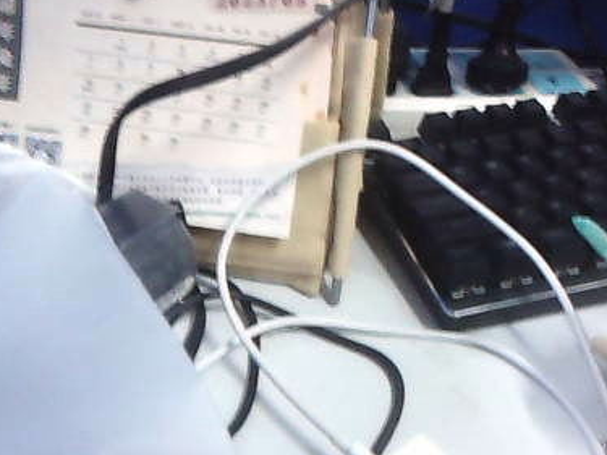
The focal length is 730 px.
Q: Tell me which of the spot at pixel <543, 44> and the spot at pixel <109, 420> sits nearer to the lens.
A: spot at pixel <109, 420>
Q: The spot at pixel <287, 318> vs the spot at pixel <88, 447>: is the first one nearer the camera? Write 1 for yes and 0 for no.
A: 0
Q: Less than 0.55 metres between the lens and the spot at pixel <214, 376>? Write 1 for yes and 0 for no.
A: 1
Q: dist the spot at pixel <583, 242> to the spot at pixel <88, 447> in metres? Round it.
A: 0.23
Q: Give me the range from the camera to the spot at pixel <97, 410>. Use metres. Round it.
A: 0.21
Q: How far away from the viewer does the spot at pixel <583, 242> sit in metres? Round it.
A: 0.33
